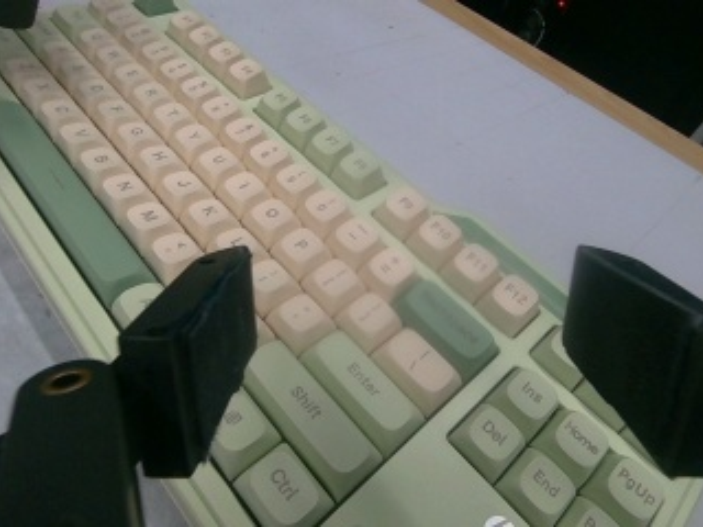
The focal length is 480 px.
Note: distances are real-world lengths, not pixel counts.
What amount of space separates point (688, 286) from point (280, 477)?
0.244 meters

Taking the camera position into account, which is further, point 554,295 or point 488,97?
point 488,97

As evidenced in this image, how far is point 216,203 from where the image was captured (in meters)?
0.187

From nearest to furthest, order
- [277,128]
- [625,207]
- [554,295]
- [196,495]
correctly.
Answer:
[196,495], [554,295], [277,128], [625,207]

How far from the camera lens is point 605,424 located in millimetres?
152

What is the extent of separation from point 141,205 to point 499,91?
28.8cm

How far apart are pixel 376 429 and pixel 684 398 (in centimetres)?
8.8

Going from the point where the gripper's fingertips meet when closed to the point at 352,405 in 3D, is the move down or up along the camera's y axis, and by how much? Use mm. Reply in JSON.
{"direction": "down", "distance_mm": 36}

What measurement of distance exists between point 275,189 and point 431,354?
0.093 meters

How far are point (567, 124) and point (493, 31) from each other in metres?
0.184

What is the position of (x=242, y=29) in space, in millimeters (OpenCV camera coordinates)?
(-79, -171, 350)

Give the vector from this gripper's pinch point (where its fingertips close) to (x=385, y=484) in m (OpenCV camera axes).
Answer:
(-0.004, 0.057, 0.024)

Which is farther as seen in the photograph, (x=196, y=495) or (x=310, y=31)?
(x=310, y=31)

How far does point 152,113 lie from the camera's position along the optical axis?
0.219 metres

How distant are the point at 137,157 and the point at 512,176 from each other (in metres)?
0.209

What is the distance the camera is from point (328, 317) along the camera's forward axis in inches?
6.41

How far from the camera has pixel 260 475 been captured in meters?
0.127

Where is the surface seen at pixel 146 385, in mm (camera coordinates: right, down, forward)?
(-29, 17, 68)

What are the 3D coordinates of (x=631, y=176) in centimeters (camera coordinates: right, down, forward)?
(19.1, -5.9, 31.6)

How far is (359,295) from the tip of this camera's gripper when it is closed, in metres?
0.061

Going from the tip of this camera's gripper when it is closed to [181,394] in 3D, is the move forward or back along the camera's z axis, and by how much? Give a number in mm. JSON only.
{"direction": "back", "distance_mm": 43}

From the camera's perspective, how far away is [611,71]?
61.39 inches

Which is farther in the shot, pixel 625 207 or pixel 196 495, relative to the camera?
pixel 625 207

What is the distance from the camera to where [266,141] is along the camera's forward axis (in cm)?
21.0

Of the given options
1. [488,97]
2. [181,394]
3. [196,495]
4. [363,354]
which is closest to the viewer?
[181,394]

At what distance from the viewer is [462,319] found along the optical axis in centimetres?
16.4

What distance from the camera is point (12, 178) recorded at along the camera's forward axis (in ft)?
0.617
